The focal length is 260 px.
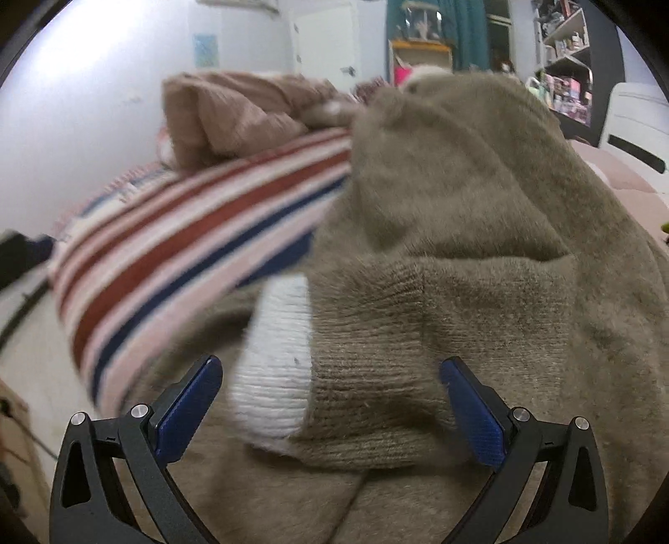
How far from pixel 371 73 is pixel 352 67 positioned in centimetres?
26.0

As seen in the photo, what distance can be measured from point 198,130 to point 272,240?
0.46 m

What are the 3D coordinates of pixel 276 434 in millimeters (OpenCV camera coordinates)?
(-24, 67, 99)

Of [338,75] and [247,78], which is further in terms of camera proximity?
[338,75]

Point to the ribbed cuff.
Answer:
(275, 364)

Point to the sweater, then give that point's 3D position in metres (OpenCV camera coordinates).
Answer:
(460,201), at (0.078, -0.050, 0.136)

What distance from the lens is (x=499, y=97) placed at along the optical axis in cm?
13.1

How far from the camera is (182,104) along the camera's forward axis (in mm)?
411

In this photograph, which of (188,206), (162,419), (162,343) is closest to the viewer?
(162,419)

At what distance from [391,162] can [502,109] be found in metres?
0.11

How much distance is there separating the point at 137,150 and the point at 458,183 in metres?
2.37

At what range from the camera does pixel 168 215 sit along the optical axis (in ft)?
1.15

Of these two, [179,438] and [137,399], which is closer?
[179,438]

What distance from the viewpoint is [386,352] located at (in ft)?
0.34

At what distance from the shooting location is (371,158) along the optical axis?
0.556 ft

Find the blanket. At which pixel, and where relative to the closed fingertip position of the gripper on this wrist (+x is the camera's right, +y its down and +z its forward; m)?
(188, 234), offset (-0.187, -0.101, 0.166)

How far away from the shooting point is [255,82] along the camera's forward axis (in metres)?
0.55

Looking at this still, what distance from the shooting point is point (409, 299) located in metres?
0.11

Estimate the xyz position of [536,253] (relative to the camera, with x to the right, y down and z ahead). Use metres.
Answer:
(0.131, -0.019, 0.125)

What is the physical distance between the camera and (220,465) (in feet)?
0.32
